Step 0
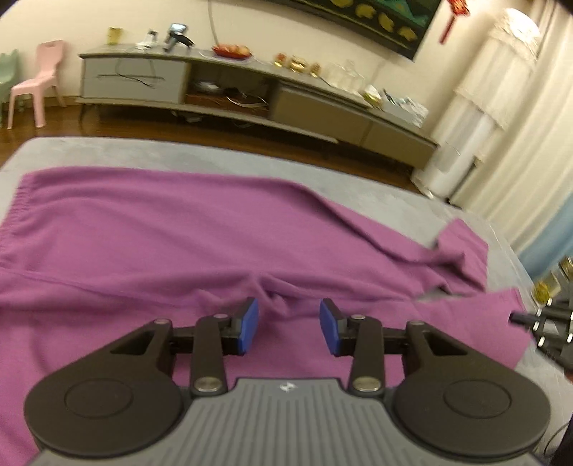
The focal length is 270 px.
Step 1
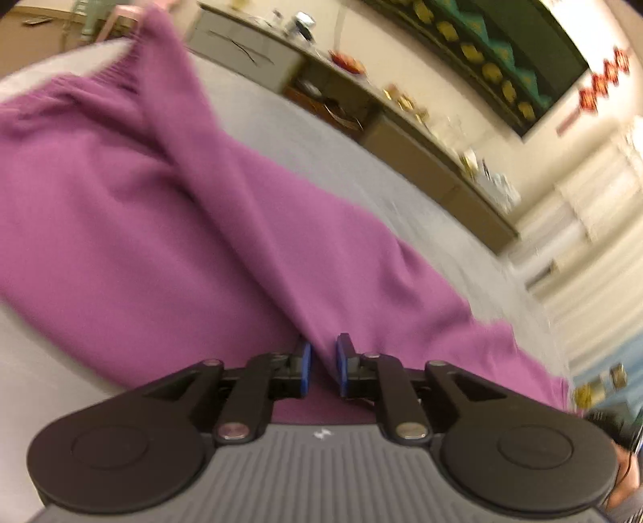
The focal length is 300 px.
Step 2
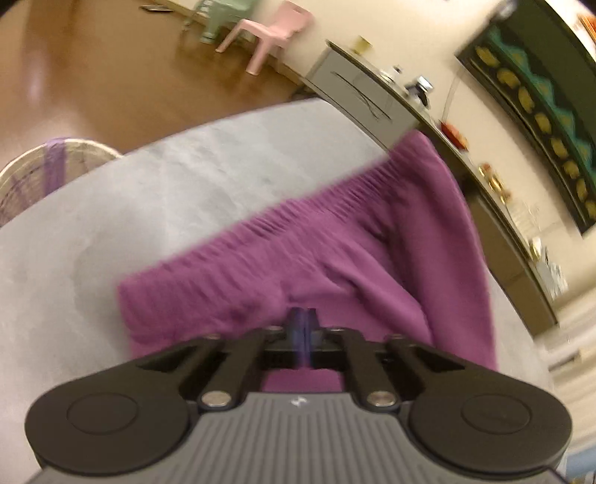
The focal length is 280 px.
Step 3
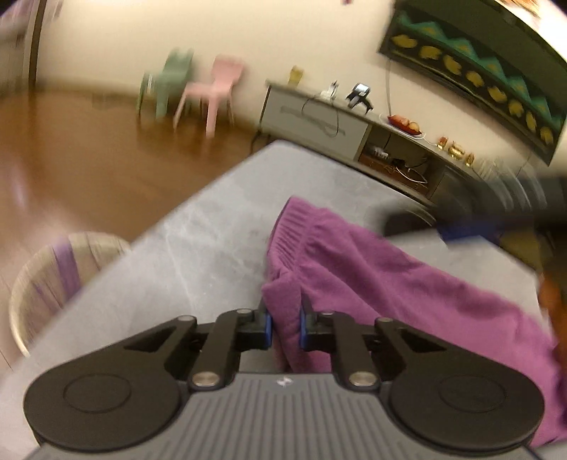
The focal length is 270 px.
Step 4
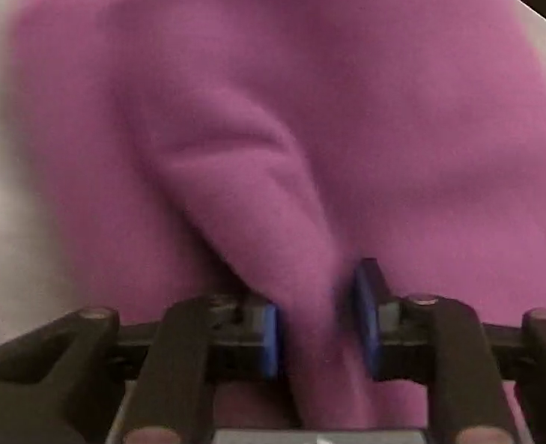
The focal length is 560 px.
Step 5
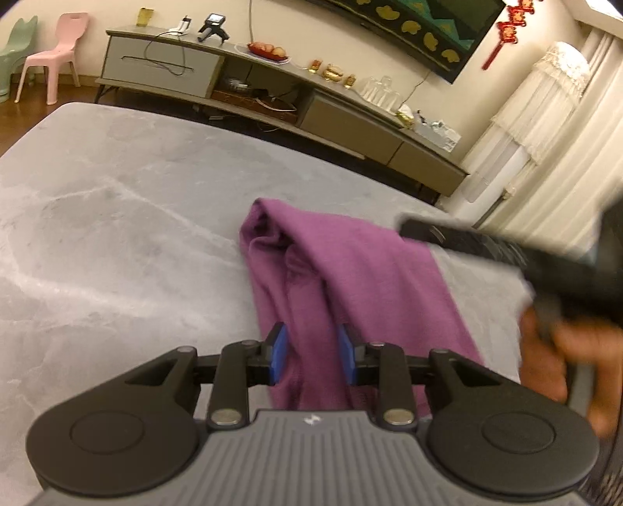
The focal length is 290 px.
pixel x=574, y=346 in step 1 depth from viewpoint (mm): 1349
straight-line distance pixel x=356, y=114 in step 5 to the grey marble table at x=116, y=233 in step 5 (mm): 1467
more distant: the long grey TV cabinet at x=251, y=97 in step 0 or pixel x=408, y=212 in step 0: long grey TV cabinet at x=251, y=97 in step 0
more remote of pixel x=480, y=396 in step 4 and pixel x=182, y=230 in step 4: pixel x=182, y=230 in step 4
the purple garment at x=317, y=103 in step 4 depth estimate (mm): 149
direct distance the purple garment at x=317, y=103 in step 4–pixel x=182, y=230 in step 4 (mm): 49
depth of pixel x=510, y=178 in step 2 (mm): 1375
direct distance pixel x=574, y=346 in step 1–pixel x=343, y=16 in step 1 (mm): 2399
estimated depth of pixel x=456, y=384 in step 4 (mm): 74
